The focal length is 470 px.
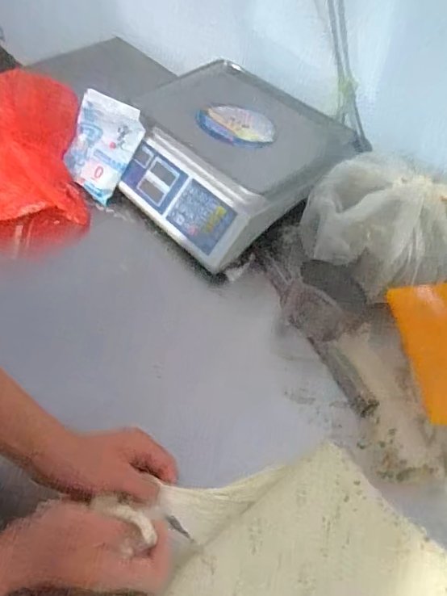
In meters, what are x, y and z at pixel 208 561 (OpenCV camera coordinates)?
(-0.014, 0.248, 0.442)

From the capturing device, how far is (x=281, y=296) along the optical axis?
26.25 inches

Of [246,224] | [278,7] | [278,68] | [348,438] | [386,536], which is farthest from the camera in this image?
[278,68]

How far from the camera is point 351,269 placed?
62.1 cm

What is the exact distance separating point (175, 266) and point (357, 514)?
1.442 feet

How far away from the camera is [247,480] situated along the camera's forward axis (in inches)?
19.38

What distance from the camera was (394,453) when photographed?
0.558 metres

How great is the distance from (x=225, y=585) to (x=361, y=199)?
47.1 cm

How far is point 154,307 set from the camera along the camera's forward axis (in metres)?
0.742

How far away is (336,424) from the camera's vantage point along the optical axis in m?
0.581

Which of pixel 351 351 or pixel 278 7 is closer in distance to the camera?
pixel 351 351

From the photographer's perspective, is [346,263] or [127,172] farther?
[127,172]

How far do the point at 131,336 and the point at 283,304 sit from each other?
24.7 cm

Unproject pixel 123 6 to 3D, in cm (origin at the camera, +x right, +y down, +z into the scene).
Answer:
(-20.6, -59.5, 96.4)

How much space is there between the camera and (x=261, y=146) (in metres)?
0.745

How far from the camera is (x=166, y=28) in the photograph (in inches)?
37.14

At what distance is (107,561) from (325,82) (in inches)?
30.69

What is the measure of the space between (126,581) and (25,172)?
626mm

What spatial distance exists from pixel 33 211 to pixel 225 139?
0.341 meters

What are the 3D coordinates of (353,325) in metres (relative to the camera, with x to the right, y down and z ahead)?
(0.171, 0.036, 0.621)

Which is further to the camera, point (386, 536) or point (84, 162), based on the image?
point (84, 162)

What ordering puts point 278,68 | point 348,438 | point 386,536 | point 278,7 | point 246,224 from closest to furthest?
point 386,536 < point 348,438 < point 246,224 < point 278,7 < point 278,68

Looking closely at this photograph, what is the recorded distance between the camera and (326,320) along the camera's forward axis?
63.2 centimetres
